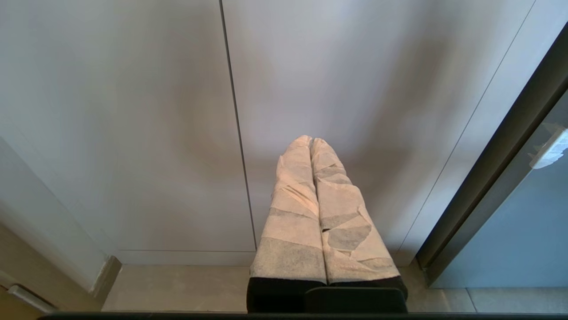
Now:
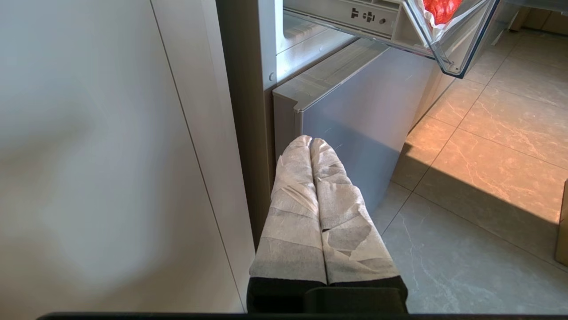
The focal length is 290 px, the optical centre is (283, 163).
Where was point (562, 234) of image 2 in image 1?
out of view
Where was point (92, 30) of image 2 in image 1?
out of view
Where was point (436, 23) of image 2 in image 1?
out of view
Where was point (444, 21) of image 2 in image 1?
out of view
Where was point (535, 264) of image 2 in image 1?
out of view
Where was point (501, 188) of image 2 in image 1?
out of view
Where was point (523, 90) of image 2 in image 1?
out of view
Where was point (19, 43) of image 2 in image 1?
out of view
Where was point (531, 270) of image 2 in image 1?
out of view
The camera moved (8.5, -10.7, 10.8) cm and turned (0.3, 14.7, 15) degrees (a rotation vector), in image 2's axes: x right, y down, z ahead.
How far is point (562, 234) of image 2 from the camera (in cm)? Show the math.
Same point in image 1: out of view, so can't triangulate
Estimated depth ~ 103.4 cm
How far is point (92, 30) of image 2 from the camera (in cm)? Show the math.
Same point in image 1: out of view, so can't triangulate
Estimated depth ~ 19.0 cm
